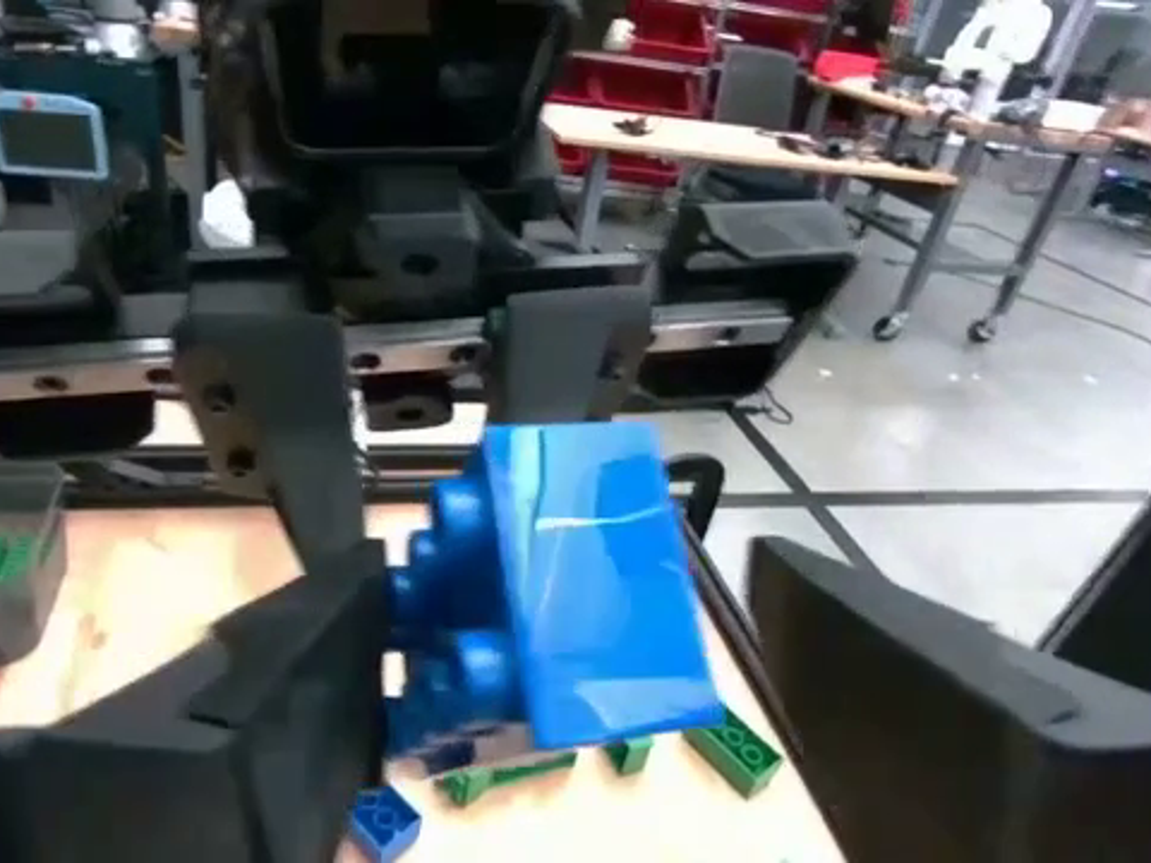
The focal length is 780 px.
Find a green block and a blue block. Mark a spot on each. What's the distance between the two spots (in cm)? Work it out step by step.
Green block: pixel (744, 758), depth ≈ 52.8 cm
Blue block: pixel (547, 636), depth ≈ 7.8 cm
Gap across the image ≈ 25.5 cm
Depth gap = 52.8 - 7.8 = 45.0 cm
Distance = sqrt(gap across the image^2 + depth gap^2) = sqrt(25.5^2 + 45.0^2) = 51.7 cm
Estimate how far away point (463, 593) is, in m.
0.093
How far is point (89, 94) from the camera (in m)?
2.268
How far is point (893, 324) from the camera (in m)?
3.772
